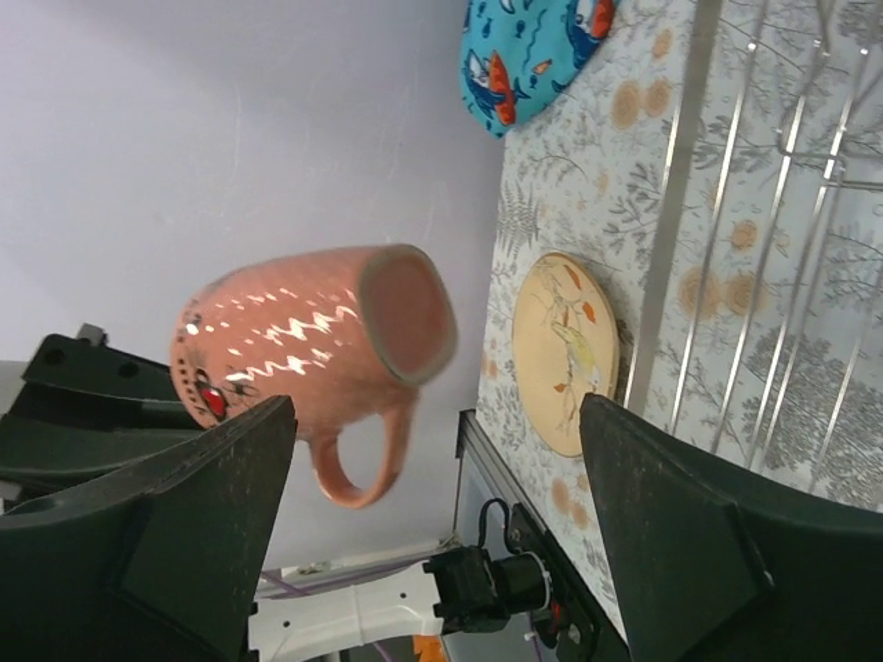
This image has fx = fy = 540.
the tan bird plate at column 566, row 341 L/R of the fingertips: right
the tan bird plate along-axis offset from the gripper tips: 27.7cm
